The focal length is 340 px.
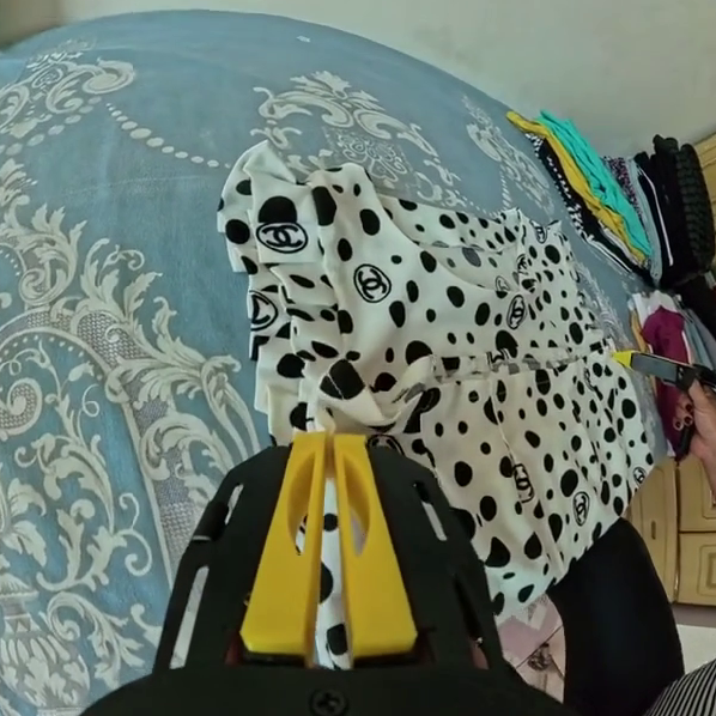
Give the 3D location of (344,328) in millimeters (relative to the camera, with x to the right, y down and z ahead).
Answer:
(-13, -29, 329)

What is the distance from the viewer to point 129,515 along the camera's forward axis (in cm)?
19.4

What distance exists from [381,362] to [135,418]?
0.228m

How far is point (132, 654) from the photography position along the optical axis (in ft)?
0.479

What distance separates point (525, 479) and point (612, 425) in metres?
0.315

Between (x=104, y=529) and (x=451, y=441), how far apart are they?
321 mm

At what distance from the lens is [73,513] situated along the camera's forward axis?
0.573ft

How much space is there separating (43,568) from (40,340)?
18.5 centimetres

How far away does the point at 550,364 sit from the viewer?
1.566ft

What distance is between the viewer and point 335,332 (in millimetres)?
320

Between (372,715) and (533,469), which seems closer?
(372,715)

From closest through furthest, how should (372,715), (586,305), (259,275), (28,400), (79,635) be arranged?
(372,715) → (79,635) → (28,400) → (259,275) → (586,305)

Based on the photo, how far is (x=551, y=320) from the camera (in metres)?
0.528

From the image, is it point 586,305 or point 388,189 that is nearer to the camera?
point 388,189

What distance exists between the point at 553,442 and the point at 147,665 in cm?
51.6

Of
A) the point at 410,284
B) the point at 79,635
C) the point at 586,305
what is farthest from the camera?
the point at 586,305

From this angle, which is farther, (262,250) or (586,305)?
(586,305)

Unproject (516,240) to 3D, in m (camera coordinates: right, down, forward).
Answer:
(0.279, -0.222, 0.572)

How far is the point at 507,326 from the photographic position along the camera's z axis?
45.3 cm

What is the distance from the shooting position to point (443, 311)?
15.81 inches

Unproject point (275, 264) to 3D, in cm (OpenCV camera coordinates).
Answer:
(-7.6, -9.2, 31.9)

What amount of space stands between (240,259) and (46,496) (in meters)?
0.260

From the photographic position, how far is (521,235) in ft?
1.829
